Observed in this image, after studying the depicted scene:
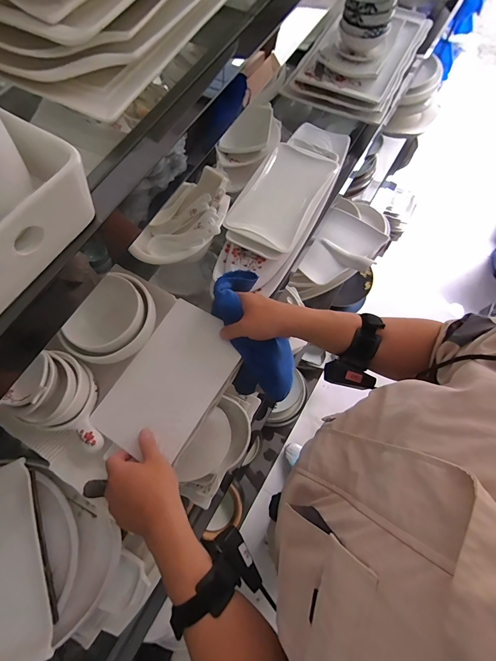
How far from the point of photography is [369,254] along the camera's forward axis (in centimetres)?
91.0

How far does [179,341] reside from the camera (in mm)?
531

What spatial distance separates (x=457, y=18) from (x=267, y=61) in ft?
3.302

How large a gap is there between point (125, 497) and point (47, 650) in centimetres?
22.3

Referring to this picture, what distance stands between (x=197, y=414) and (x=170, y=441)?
0.178 feet

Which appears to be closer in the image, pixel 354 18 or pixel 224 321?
pixel 224 321

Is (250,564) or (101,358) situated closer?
(250,564)

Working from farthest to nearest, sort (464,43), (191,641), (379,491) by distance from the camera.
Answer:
(464,43) → (191,641) → (379,491)

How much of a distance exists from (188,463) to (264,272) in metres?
0.463

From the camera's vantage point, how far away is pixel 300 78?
0.799 meters

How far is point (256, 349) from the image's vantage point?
0.494 meters

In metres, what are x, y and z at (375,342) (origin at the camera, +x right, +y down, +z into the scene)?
(0.176, 0.017, 0.443)

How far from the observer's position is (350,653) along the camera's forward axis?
206 millimetres

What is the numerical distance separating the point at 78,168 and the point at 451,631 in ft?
1.166

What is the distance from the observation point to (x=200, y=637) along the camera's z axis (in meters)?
0.342

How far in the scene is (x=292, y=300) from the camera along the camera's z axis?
80.2cm

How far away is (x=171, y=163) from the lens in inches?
68.78

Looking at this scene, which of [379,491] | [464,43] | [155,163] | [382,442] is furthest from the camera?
[464,43]

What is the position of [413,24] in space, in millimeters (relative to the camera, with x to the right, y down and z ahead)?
(422, -779, 822)

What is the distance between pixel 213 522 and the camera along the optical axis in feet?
3.994

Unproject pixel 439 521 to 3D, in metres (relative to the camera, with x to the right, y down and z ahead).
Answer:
(0.120, 0.120, 0.202)

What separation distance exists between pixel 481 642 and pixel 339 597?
4.34 inches

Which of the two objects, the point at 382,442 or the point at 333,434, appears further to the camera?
the point at 333,434
